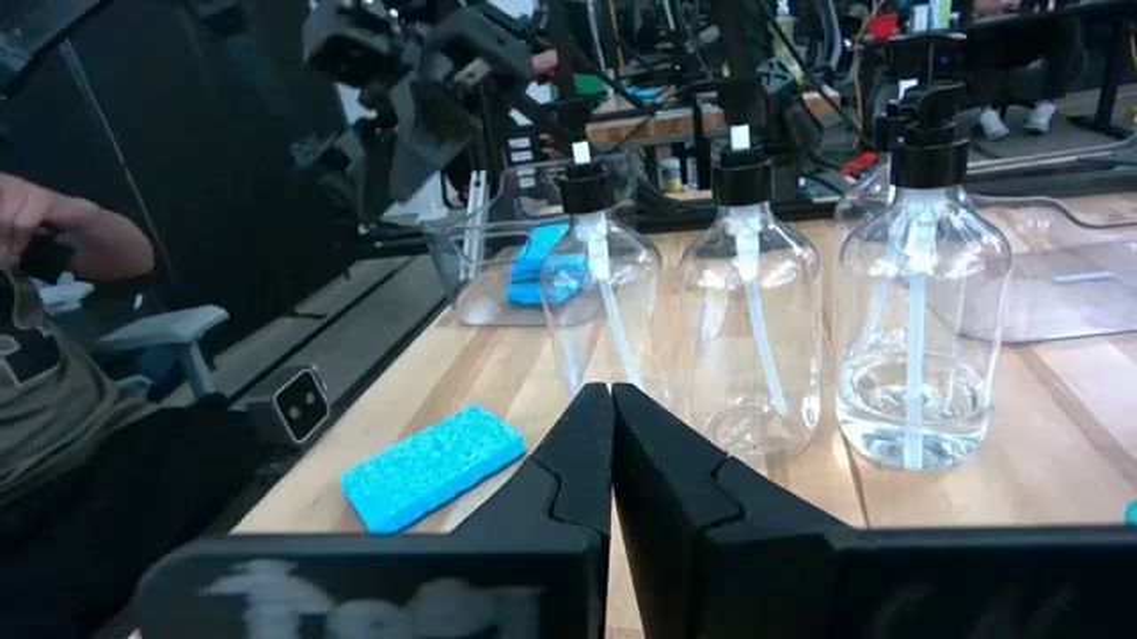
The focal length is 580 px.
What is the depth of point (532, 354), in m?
0.487
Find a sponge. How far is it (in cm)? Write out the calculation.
Position in the image: (439, 462)
Edges: (355, 510), (507, 426)
Span in the image = √((507 − 355)² + (510 − 426)²) = 174 px
Physical span ≈ 10.2 cm
Depth = focal length × physical span / span in the image = 580 × 10.2 / 174 = 34.0 cm
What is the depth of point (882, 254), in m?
0.269
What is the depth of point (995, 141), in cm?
338.0
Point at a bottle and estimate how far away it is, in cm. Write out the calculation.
Position in the image: (926, 258)
Edges: (914, 469), (935, 81)
Span in the image = √((935 − 914)² + (469 − 81)²) = 389 px
Physical span ≈ 18.9 cm
Depth = focal length × physical span / span in the image = 580 × 18.9 / 389 = 28.2 cm
